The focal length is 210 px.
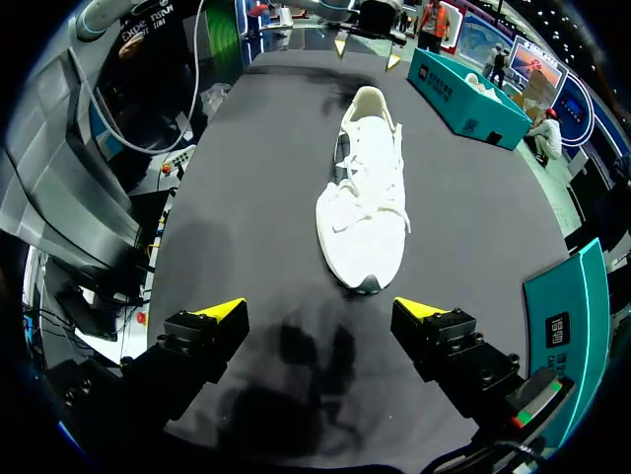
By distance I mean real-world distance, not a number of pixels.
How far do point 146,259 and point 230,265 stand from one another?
504mm

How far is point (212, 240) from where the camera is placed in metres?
0.263

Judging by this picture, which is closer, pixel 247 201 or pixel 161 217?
pixel 247 201

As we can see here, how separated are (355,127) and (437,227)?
0.625ft

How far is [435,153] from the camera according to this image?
14.65 inches

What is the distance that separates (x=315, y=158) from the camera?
34.2 centimetres

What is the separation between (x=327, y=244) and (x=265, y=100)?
43.2cm

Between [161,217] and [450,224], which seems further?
[161,217]

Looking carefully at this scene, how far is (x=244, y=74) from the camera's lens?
0.564m

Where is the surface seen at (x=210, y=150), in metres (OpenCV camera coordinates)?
(-0.216, -0.151, 0.353)

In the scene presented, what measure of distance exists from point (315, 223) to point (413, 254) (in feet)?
0.466

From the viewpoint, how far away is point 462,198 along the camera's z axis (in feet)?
1.040

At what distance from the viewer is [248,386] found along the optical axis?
0.176 meters

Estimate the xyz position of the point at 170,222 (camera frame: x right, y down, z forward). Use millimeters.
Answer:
(-242, -7, 274)

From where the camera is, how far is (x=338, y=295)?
0.235m

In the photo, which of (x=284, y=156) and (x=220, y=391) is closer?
(x=220, y=391)

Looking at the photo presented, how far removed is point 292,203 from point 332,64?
0.666 m

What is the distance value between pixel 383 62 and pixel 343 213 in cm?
88.8

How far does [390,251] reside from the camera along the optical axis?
0.671ft

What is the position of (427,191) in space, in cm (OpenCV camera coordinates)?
(18.3, -6.2, 32.0)

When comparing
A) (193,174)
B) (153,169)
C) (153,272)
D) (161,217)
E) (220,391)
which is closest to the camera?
(220,391)

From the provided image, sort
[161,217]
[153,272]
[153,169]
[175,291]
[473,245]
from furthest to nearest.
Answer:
[153,169] → [161,217] → [153,272] → [473,245] → [175,291]

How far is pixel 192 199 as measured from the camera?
0.296 metres
